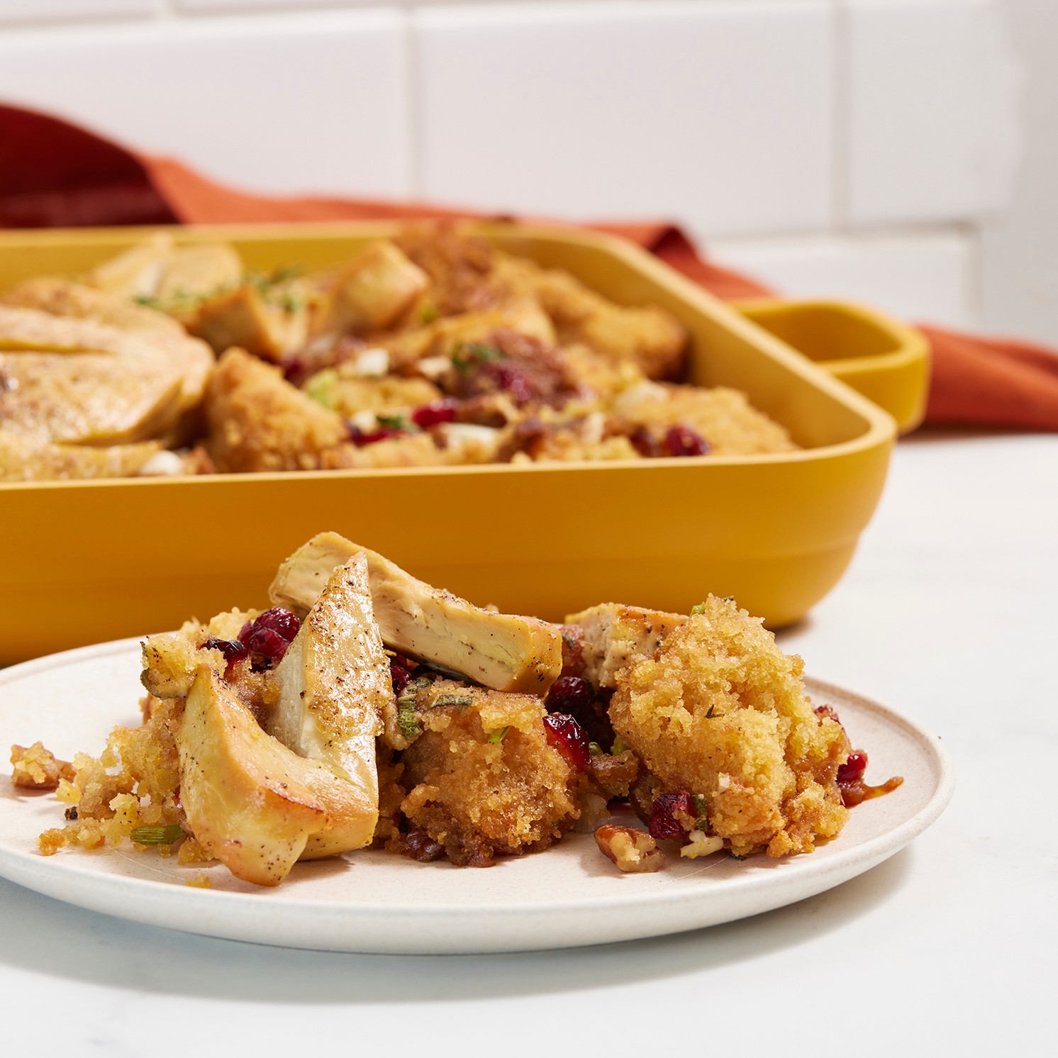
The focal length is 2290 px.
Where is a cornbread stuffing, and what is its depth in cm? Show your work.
Position in the image: (456, 737)
Endpoints: (12, 756), (894, 781)
Size in the image = √((894 - 12)² + (781 - 756)²) = 882 px
Real size ≈ 19.9 cm
Depth = focal length × real size / size in the image = 2290 × 19.9 / 882 = 51.7 cm
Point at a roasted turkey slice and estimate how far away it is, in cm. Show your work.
Position in the image: (430, 619)
Endpoints: (287, 560), (558, 674)
Size in the image = √((558 - 287)² + (674 - 560)²) = 294 px
Real size ≈ 6.7 cm
Depth = focal length × real size / size in the image = 2290 × 6.7 / 294 = 52.2 cm
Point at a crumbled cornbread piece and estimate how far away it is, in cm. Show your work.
Position in the image: (734, 732)
Endpoints: (662, 641), (819, 836)
Size in the image = √((819 - 662)² + (836 - 641)²) = 250 px
Real size ≈ 5.7 cm
Depth = focal length × real size / size in the image = 2290 × 5.7 / 250 = 52.2 cm
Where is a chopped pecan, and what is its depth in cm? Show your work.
Position in the image: (630, 849)
Endpoints: (596, 832), (662, 864)
Size in the image = √((662 - 596)² + (864 - 832)²) = 73 px
Real size ≈ 1.6 cm
Depth = focal length × real size / size in the image = 2290 × 1.6 / 73 = 50.2 cm
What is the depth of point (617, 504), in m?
0.635
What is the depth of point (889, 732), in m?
0.553
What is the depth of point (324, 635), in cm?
51.1
